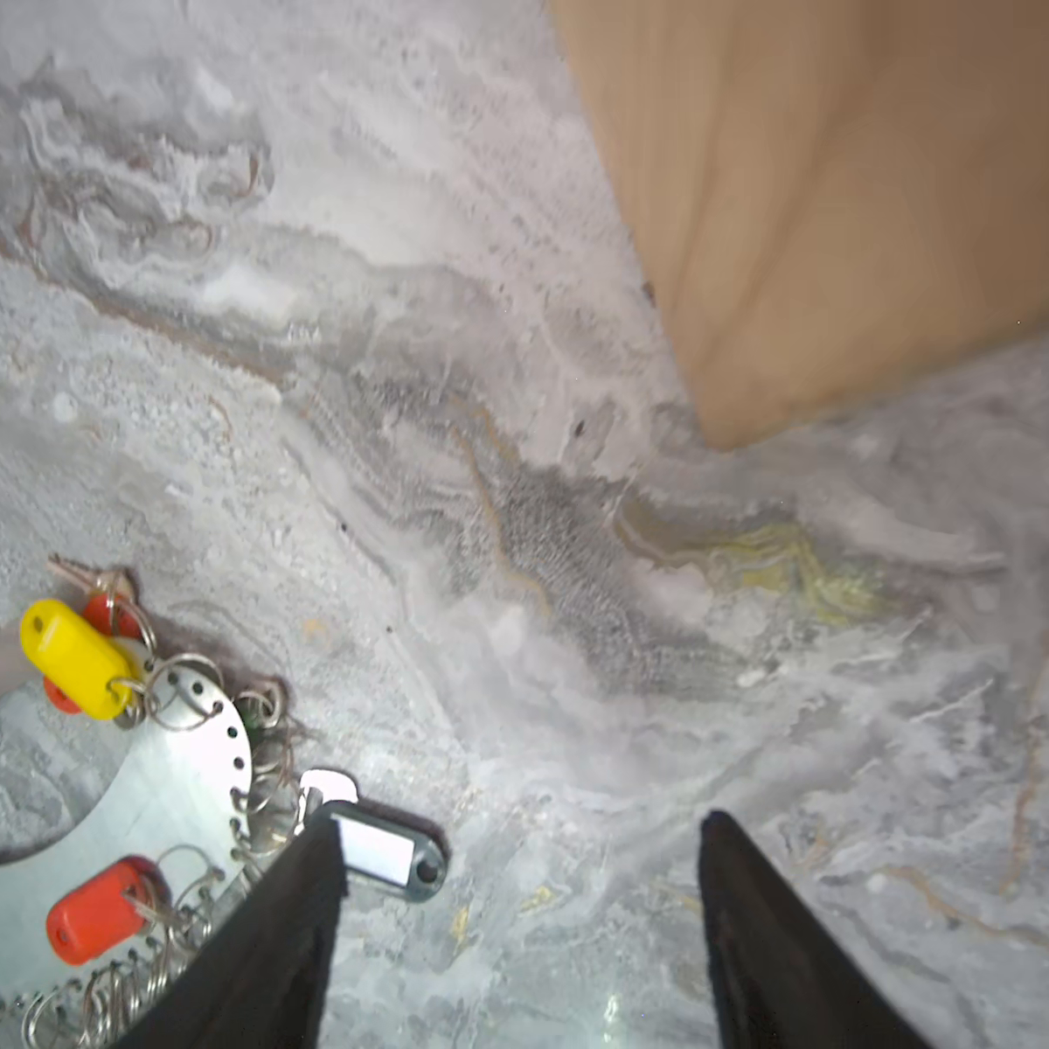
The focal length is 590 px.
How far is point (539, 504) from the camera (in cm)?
18.1
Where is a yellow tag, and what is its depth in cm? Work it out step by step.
Position in the image: (81, 661)
Edges: (26, 612), (128, 703)
Apparent span = √((128 - 26)² + (703 - 612)²) = 137 px
Real span ≈ 4.7 cm
Distance from the camera = focal length × real span / apparent span = 590 × 4.7 / 137 = 20.2 cm
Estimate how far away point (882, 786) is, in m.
0.166
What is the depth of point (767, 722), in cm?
17.1
